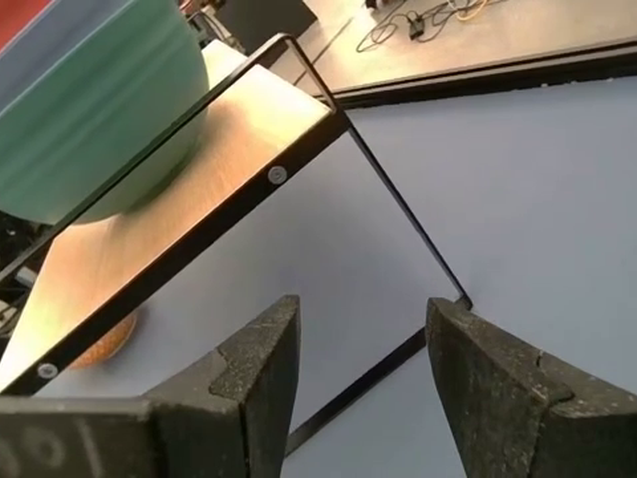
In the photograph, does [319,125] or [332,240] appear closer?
[319,125]

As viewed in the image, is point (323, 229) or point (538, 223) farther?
point (323, 229)

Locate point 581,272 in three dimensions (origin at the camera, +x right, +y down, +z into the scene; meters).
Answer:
(0.148, 0.019, 0.235)

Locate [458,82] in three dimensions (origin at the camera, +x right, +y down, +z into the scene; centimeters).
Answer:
(14.1, -15.7, 42.6)

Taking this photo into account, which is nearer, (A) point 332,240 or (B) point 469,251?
(B) point 469,251

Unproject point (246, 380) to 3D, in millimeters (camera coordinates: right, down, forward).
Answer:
(-11, 21, 64)

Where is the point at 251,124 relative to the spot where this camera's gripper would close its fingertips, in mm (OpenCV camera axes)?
(-48, -80, 119)

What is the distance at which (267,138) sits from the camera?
202mm

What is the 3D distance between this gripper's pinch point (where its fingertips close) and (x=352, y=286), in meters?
0.23

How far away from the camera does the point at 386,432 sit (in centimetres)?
24.1

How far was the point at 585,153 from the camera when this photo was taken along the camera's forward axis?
29.1cm

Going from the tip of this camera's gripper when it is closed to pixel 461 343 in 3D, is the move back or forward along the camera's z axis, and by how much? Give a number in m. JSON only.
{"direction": "back", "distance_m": 0.025}

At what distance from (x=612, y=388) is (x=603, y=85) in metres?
0.35

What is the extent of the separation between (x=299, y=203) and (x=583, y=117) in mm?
273

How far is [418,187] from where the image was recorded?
37.2 centimetres

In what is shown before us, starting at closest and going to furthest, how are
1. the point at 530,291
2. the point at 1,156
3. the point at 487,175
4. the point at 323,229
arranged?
the point at 1,156 → the point at 530,291 → the point at 487,175 → the point at 323,229

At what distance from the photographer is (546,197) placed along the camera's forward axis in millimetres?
285

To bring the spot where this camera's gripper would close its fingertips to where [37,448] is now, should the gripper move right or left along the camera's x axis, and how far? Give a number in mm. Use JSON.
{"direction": "left", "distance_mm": 36}

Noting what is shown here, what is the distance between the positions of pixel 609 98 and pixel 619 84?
0.057 ft

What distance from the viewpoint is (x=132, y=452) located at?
1.38 inches

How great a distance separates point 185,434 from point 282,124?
0.18m

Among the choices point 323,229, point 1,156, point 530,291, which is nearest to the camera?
point 1,156

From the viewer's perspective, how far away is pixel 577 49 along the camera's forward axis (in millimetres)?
350

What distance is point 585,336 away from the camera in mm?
212

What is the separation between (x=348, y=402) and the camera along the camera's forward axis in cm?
26.7

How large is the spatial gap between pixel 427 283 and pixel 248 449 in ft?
0.80

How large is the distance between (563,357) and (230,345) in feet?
0.66
